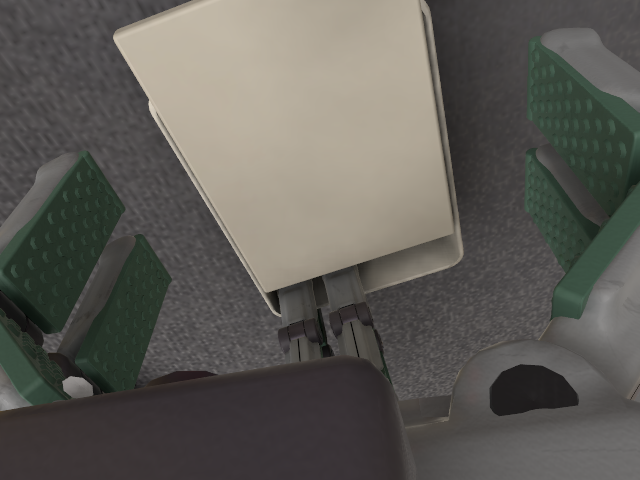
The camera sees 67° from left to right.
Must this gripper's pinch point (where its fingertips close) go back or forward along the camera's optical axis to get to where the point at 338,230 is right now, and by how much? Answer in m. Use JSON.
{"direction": "forward", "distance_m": 0.112}

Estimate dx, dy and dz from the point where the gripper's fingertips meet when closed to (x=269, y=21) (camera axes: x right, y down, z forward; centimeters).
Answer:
(-1.8, -6.2, 4.0)

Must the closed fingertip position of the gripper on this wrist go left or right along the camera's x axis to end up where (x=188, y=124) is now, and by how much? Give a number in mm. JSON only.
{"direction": "left", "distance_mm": 53}

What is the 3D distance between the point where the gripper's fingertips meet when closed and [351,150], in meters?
0.086

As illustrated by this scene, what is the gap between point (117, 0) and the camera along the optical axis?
21.5 centimetres

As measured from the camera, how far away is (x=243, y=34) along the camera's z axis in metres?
0.177

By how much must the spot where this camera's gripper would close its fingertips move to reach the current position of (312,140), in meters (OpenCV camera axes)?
(-0.003, -0.026, 0.075)

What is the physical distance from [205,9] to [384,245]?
143 millimetres

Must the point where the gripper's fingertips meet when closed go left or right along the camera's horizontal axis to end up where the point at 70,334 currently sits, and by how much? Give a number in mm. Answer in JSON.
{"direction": "left", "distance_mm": 62}

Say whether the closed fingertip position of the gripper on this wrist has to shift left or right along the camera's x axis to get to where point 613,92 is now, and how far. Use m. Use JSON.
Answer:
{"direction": "right", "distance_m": 0.052}

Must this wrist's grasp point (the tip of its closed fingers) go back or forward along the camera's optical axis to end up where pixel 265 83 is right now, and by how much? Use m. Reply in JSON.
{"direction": "forward", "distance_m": 0.055}

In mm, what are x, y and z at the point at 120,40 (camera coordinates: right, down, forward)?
(-71, -71, 172)

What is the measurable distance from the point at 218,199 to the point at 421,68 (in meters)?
0.105

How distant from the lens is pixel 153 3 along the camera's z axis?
0.716 feet

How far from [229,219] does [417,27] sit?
4.64 inches

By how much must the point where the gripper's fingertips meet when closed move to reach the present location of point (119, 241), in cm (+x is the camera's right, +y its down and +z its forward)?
(-5.9, 1.7, 0.9)

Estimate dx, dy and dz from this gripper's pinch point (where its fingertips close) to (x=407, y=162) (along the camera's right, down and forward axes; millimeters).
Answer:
(41, -19, 90)

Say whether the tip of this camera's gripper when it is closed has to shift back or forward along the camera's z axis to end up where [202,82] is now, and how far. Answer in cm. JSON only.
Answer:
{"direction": "forward", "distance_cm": 5.1}

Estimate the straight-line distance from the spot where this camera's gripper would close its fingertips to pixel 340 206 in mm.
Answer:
102

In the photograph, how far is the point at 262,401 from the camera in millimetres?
29
